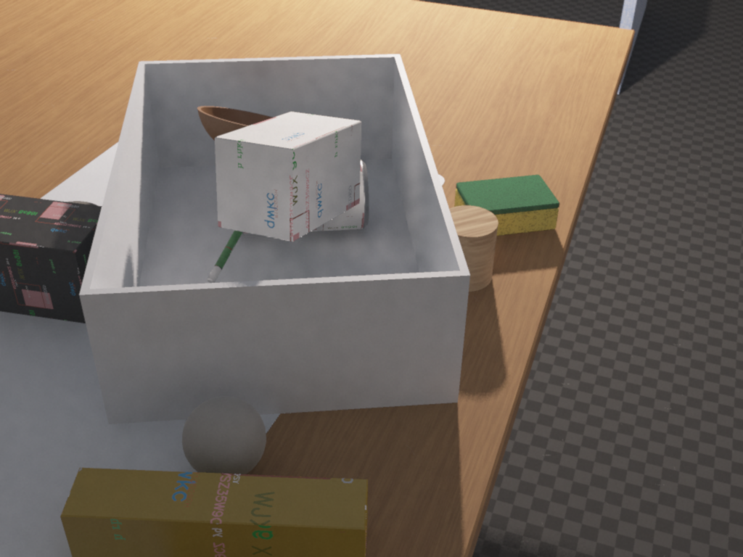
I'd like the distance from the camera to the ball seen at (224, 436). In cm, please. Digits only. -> 59
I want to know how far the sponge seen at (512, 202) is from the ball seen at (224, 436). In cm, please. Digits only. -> 40
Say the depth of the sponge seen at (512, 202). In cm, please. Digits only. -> 86
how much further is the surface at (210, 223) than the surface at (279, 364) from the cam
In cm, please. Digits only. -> 23
